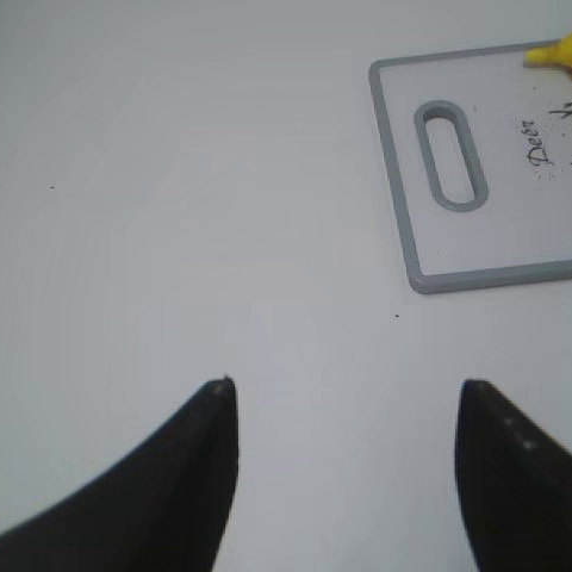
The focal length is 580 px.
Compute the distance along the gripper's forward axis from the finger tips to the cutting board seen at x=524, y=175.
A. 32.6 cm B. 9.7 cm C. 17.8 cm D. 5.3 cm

A.

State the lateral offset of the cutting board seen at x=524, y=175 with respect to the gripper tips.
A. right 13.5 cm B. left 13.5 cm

A.

